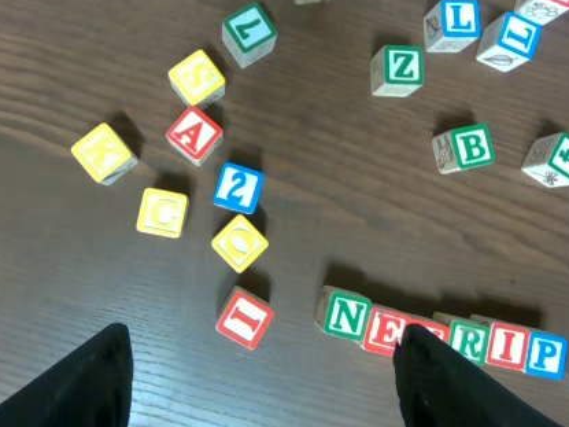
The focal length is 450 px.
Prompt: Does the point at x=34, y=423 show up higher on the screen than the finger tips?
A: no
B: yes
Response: A

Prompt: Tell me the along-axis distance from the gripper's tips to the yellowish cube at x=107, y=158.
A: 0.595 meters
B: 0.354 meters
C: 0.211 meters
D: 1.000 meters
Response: C

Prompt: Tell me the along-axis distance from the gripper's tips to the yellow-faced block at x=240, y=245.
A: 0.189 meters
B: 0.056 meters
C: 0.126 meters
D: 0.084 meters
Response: A

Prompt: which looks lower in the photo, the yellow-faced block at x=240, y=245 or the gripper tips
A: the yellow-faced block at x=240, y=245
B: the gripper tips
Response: B

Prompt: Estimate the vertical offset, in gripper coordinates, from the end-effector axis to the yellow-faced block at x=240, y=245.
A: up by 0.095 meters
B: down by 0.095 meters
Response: B

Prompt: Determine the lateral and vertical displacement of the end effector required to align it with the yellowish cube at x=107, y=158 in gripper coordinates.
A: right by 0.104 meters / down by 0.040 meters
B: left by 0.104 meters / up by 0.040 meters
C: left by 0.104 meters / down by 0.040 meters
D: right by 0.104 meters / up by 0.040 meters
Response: C

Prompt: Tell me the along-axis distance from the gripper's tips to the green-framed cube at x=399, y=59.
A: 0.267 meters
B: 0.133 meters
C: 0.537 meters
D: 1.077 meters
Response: A

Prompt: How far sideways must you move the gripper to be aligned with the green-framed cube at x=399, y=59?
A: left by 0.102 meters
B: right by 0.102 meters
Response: B

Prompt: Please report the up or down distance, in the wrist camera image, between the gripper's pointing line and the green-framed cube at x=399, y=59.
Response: up by 0.016 meters

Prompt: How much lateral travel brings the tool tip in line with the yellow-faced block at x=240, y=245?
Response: left by 0.014 meters

